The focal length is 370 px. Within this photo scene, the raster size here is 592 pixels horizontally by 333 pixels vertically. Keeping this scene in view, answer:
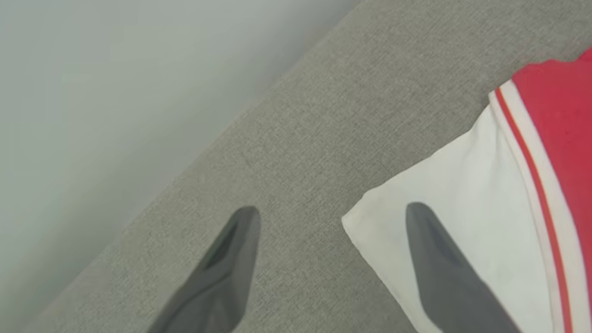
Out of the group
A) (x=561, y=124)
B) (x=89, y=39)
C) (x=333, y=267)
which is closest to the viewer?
(x=561, y=124)

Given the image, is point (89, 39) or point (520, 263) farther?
point (89, 39)

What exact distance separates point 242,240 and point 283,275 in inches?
6.30

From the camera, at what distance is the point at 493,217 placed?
197 millimetres

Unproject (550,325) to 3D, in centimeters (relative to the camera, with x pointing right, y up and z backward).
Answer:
(12.8, -8.1, -16.6)

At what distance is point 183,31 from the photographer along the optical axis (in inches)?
14.25

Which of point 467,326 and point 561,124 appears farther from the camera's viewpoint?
point 561,124

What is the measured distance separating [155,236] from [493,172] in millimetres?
252

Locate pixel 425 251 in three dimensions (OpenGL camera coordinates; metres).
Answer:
(0.030, -0.020, -0.082)

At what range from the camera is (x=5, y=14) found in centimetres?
27.8

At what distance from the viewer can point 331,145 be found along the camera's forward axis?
0.268 meters

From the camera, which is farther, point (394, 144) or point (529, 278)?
point (394, 144)

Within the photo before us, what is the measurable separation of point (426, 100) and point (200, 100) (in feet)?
0.865

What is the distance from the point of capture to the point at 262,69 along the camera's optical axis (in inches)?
17.66

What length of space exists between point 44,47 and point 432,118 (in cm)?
29.3

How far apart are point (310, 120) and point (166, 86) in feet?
0.591

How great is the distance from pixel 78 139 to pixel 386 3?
307 millimetres

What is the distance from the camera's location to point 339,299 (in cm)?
22.4

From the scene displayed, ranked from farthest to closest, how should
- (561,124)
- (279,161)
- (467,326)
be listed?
1. (279,161)
2. (561,124)
3. (467,326)

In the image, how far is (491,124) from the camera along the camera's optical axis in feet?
0.702

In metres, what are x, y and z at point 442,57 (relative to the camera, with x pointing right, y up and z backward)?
(0.105, 0.080, -0.259)

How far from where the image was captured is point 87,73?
1.115ft

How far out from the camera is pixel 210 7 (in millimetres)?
360
